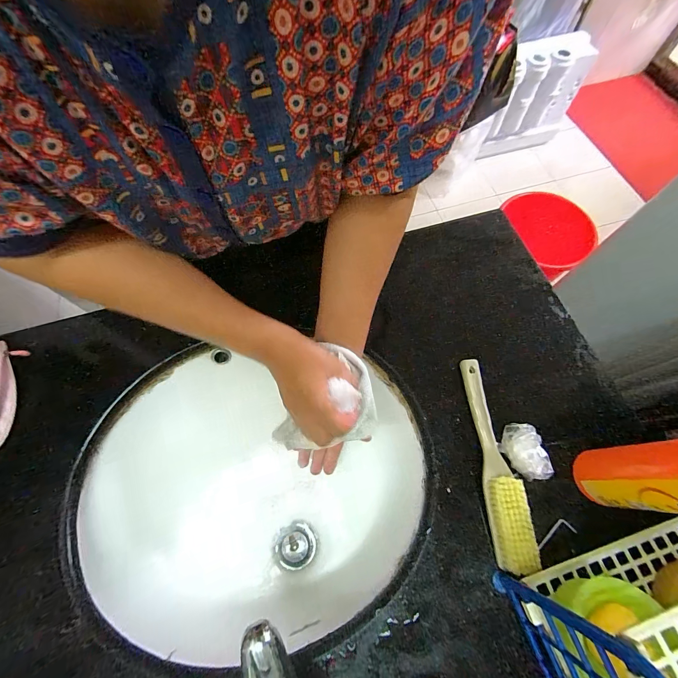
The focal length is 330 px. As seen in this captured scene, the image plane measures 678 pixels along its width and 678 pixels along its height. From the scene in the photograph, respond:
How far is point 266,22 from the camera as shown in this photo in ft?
0.53

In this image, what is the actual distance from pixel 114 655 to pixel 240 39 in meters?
0.54

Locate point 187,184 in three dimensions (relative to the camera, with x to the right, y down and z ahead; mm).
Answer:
(-113, -114, 243)

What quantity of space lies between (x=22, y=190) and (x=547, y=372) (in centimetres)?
55.3

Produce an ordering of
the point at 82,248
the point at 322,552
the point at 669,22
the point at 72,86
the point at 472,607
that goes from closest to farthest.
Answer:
the point at 72,86, the point at 82,248, the point at 472,607, the point at 322,552, the point at 669,22

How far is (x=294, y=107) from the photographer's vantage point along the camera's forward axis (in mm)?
198

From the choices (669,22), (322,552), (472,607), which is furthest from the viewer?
(669,22)

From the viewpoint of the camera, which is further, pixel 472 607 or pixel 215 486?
pixel 215 486

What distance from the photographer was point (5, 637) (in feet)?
1.10

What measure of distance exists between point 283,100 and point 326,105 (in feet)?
0.10

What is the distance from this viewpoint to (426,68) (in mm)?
202

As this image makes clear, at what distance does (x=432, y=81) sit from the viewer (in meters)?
0.20

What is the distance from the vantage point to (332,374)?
0.35 m

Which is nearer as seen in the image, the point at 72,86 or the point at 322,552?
the point at 72,86

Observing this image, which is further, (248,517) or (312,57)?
(248,517)

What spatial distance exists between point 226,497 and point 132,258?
381 millimetres

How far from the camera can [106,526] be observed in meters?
0.43

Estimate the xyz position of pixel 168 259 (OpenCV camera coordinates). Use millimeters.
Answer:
(-166, -77, 319)

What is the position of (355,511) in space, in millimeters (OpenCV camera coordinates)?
(25, 261, 495)

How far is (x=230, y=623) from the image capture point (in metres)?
0.43

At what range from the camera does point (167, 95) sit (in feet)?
0.59

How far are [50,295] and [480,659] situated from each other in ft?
3.54

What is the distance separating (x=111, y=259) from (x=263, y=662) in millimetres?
366
